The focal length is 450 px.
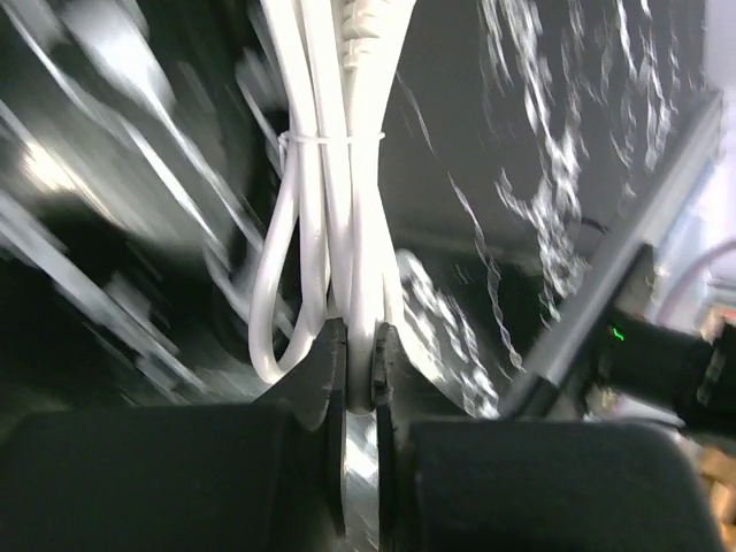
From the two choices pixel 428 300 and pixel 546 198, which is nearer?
pixel 428 300

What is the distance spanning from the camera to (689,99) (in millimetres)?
398

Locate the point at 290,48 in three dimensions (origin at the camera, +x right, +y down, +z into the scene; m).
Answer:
(-0.020, -0.058, 0.111)

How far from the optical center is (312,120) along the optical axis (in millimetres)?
121

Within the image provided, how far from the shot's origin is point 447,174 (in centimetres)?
20.0

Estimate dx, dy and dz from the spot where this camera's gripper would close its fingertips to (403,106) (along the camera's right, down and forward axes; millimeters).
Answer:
(15, -87, 24)

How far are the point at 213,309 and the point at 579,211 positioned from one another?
0.825 ft

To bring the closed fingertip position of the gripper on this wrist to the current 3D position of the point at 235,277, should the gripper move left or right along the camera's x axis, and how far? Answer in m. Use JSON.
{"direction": "left", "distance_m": 0.041}

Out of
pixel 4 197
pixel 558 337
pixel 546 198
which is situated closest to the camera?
pixel 4 197

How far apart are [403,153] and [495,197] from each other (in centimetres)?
7.2

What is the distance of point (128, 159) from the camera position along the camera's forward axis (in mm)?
115

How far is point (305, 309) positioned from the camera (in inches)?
5.65

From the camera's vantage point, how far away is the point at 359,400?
0.123 meters

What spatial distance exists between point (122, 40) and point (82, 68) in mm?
12

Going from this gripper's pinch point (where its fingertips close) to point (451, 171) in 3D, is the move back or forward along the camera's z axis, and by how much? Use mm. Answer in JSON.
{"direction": "forward", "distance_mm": 52}

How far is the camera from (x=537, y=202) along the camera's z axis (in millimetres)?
259

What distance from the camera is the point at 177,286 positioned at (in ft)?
0.429

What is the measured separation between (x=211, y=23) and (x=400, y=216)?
9.6 cm

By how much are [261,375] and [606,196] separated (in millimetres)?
287

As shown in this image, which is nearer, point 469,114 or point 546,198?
point 469,114

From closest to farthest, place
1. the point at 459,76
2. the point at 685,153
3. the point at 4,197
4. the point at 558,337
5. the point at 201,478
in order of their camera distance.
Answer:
1. the point at 201,478
2. the point at 4,197
3. the point at 459,76
4. the point at 558,337
5. the point at 685,153

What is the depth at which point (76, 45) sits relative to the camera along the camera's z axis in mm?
102

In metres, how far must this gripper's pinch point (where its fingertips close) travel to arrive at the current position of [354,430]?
0.067

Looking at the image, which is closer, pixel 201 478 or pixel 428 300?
pixel 201 478

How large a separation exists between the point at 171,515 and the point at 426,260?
17.8 centimetres

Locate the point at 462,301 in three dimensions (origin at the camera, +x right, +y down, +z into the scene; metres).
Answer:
(0.048, 0.011, 0.230)

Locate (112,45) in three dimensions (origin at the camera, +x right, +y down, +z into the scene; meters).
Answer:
(-0.062, -0.057, 0.107)
